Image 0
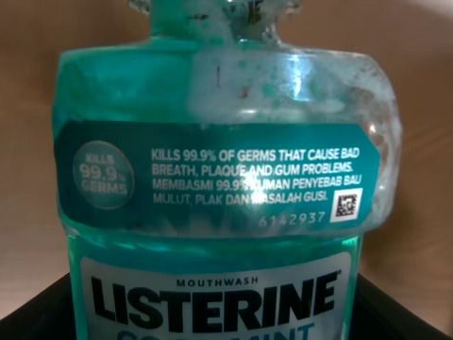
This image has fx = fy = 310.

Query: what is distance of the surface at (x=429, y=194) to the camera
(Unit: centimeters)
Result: Approximately 58.8 cm.
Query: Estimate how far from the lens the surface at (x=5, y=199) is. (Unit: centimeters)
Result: The depth is 28.1 cm.
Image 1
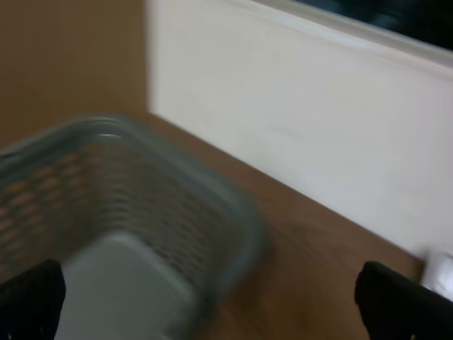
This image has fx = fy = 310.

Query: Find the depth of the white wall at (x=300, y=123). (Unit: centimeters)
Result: Close to 64.4 cm.
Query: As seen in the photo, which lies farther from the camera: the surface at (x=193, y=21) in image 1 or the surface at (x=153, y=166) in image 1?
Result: That's the surface at (x=193, y=21) in image 1.
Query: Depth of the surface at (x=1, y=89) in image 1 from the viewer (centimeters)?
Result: Maybe 49.0 cm.
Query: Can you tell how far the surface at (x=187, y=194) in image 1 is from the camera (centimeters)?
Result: About 39.5 cm.
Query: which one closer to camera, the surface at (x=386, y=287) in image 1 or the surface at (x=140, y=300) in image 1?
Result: The surface at (x=386, y=287) in image 1, by the look of it.
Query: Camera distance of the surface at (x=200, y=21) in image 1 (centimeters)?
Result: 64.4 cm from the camera.
